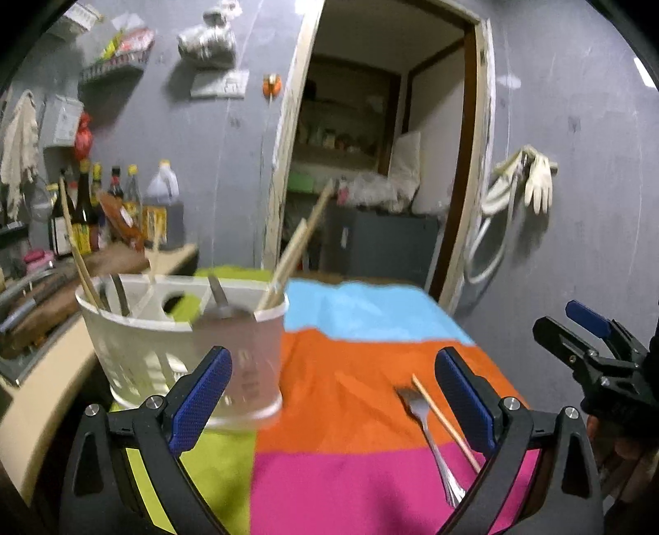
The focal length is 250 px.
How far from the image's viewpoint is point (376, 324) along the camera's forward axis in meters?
0.41

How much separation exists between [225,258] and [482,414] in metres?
0.78

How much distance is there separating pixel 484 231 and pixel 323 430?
0.80 meters

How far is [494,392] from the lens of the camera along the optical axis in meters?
0.07

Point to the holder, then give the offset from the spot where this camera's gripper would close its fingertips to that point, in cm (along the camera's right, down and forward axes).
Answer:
(165, 342), offset (-11.1, 0.8, 0.9)

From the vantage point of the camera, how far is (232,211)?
0.69 metres

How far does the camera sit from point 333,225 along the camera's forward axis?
142.9 cm

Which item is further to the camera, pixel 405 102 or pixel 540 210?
pixel 405 102

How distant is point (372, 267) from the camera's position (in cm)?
124.4

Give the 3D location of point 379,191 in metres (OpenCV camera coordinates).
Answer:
(0.250, -0.446, 1.242)

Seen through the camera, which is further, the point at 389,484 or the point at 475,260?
the point at 475,260

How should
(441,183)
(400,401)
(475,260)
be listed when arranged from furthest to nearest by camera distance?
(441,183) > (475,260) > (400,401)

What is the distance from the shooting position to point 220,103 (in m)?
0.56

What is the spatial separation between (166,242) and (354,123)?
181.5cm

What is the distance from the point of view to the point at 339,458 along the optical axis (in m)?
0.18

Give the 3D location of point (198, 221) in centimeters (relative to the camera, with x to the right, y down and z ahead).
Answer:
(-39.8, -17.1, 67.5)

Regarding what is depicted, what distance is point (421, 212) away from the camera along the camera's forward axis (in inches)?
58.23

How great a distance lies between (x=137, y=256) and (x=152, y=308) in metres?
0.29
